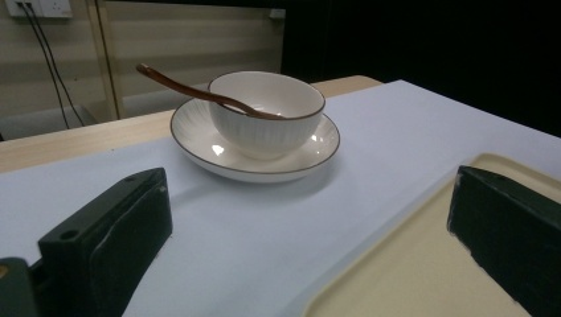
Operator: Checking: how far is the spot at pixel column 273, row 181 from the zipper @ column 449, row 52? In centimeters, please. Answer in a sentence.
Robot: I can't find the zipper in this picture.
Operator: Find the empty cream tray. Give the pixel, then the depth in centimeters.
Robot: column 409, row 271, 21.2 cm
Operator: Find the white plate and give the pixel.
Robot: column 199, row 141
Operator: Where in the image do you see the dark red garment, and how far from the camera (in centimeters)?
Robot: I can't spot any dark red garment.
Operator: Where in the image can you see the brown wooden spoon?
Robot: column 192, row 90
